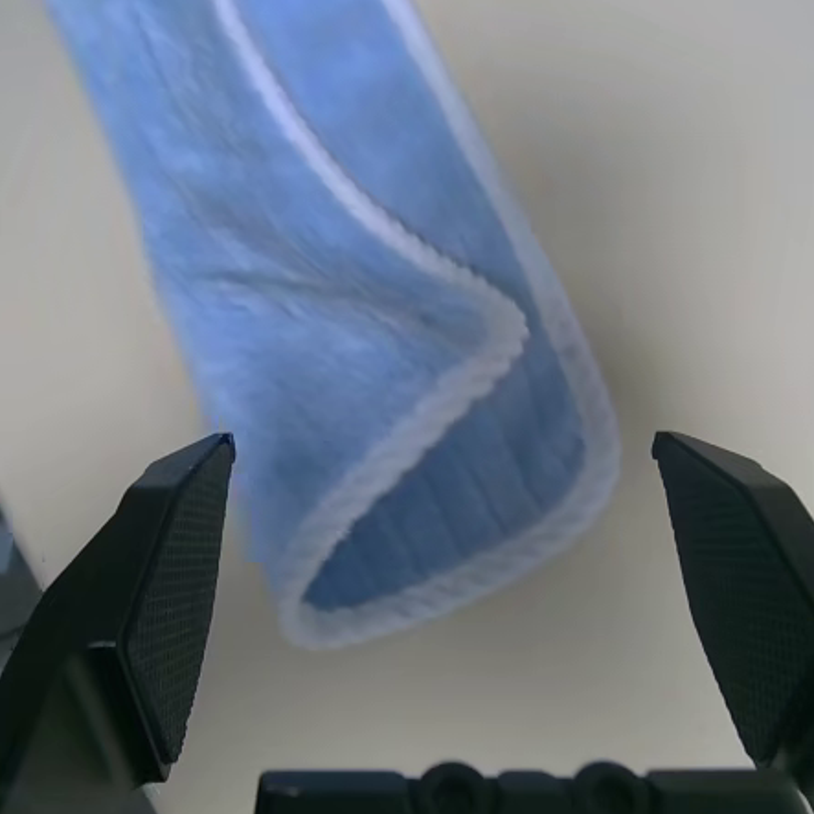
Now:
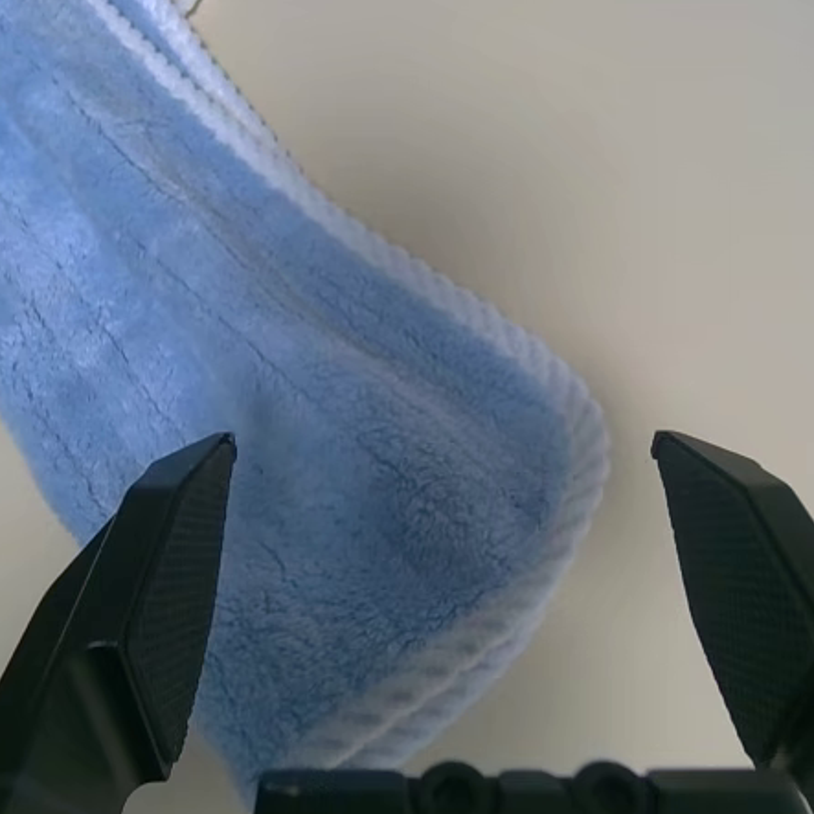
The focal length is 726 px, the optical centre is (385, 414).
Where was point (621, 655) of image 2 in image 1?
hidden
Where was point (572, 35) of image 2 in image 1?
out of view
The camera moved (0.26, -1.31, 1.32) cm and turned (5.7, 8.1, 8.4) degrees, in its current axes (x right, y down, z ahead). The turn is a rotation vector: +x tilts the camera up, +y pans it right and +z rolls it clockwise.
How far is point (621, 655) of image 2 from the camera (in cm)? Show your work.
In image 1: hidden, so can't triangulate
Depth by eye ≈ 16.6 cm
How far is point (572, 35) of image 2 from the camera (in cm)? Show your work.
In image 1: out of view, so can't triangulate
Depth by eye ≈ 18.8 cm
